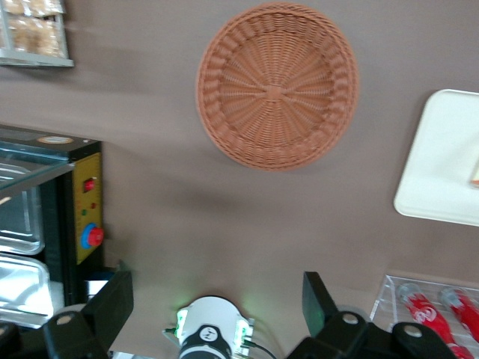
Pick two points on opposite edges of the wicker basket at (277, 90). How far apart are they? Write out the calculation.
True size ≈ 28.8 cm
Opposite edges: (197, 86), (357, 86)
Size in pixels = 357 − 197 = 160 px
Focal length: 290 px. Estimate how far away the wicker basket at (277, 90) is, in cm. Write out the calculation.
Depth = focal length × true size ÷ size in pixels = 290 × 28.8 ÷ 160 = 52.2 cm
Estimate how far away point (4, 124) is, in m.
0.65
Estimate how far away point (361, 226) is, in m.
0.66
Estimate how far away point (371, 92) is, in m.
0.56
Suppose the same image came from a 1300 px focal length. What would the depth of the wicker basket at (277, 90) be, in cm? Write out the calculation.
Depth = focal length × true size ÷ size in pixels = 1300 × 28.8 ÷ 160 = 234.0 cm
